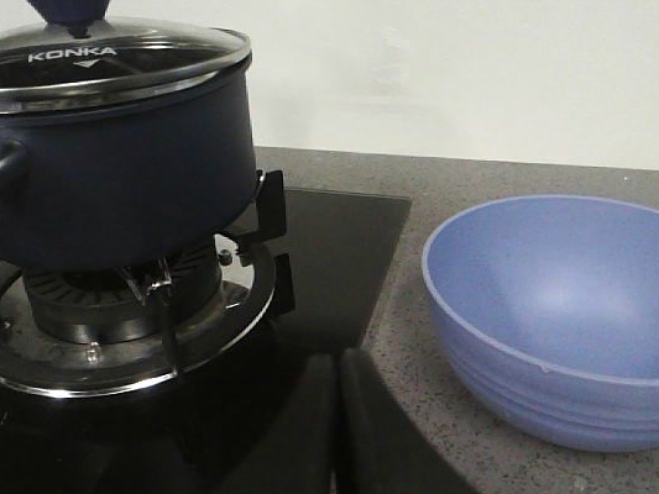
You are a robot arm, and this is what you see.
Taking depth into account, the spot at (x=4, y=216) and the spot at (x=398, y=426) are 26 centimeters apart.
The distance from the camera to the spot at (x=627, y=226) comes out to 32 centimeters.
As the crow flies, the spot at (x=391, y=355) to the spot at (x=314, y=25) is 34 centimeters.
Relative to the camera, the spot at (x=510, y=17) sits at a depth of 51 centimeters.
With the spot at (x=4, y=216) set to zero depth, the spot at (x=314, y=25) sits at 26 centimeters.
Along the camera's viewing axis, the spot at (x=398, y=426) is 9 centimeters out.
